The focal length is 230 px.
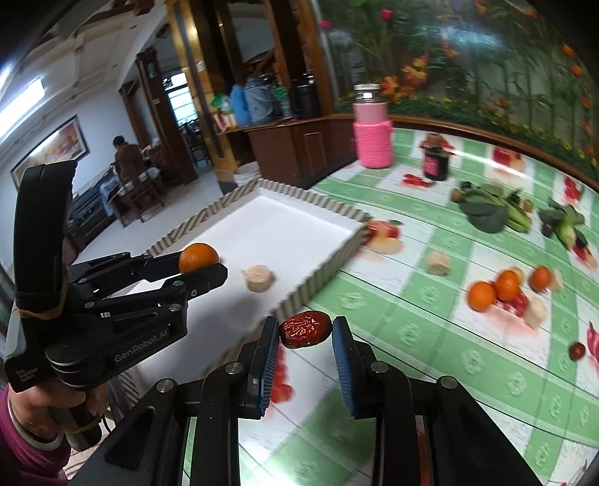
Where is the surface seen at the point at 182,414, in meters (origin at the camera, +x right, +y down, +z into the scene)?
(-0.043, 0.053, 0.062)

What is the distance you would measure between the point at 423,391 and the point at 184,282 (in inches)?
5.73

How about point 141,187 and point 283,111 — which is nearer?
point 283,111

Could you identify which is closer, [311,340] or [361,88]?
[311,340]

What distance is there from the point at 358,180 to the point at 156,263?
0.387m

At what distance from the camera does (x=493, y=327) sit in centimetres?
16.3

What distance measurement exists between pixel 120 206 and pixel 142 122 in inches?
77.10

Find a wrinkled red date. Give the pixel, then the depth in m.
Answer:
(305,330), 0.114 m

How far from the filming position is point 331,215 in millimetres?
312

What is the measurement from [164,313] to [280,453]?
135 mm

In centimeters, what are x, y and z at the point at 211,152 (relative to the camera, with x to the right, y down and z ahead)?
(-91.2, -115.0, 201.3)

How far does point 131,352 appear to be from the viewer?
3.27 inches

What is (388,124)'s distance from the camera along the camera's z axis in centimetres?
37.4

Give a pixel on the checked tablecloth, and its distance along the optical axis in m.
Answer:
(431, 318), 0.192 m

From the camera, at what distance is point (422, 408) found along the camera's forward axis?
6.2 cm

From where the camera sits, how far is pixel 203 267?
0.523 ft

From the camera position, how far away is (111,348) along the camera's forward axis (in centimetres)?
7.4

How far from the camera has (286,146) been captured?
1.363 metres
